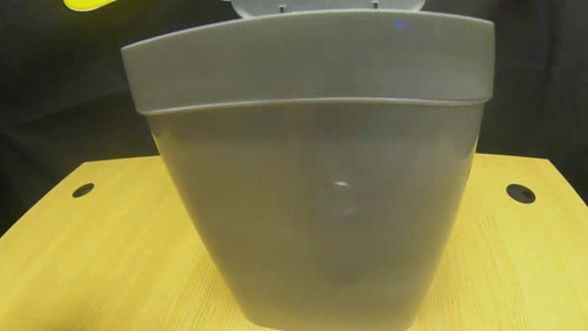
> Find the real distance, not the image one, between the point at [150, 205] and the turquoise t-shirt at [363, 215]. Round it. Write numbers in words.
not in view
> camera to the point at [574, 292] longer than camera to the grey desktop bin at [309, 245]?
yes
> Point to a light wooden table.
[89, 295]
> Measure the straight-line distance from the point at [182, 77] to the point at [393, 286]. Round it. Write numbers in words.
twenty centimetres
